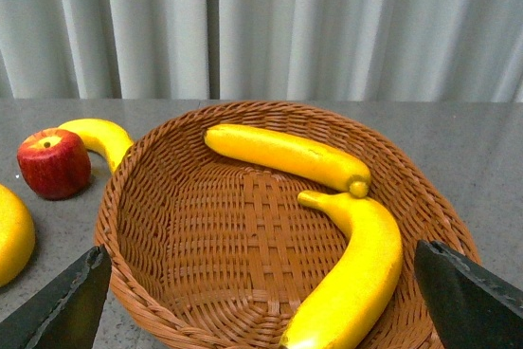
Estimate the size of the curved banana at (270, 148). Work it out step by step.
Actual span ≈ 17.6 cm
Endpoints: (207, 129), (369, 179)
Apparent span = √((369 − 207)² + (179 − 129)²) = 170 px
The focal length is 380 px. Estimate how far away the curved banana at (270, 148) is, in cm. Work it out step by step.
Depth = focal length × actual span / apparent span = 380 × 17.6 / 170 = 39.3 cm
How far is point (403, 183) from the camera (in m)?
0.318
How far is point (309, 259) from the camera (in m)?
0.302
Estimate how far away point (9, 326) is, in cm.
6.9
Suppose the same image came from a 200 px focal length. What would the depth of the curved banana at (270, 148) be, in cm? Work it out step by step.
Depth = focal length × actual span / apparent span = 200 × 17.6 / 170 = 20.7 cm
